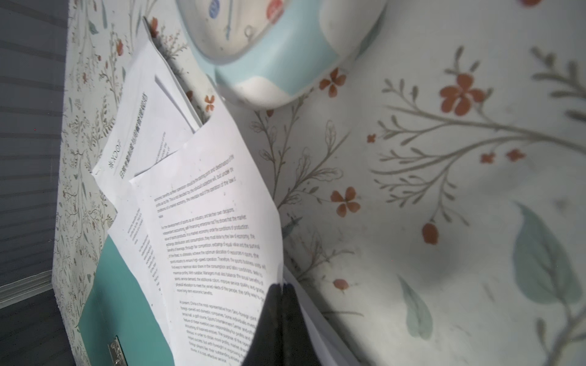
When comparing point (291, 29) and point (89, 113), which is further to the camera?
point (89, 113)

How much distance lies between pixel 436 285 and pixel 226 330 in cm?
14.8

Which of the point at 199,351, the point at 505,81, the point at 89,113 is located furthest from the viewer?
the point at 89,113

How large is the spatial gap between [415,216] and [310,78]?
0.226 ft

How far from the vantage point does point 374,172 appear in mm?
93

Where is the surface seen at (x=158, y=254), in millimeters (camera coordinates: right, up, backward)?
(-127, -73, -211)

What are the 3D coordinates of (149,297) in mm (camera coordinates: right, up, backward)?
(-153, -129, -238)

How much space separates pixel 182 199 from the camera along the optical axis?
0.567ft

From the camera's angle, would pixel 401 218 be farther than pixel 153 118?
No

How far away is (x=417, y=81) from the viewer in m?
0.080

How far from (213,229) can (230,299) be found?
5.0 centimetres

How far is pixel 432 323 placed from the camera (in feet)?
0.285

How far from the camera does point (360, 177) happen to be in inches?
3.79

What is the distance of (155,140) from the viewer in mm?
190

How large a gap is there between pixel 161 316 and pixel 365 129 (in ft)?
0.880

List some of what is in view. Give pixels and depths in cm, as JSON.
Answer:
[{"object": "top sheet", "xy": [206, 228], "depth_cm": 15.8}]

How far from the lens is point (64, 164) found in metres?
0.415

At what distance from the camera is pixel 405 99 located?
0.271 ft
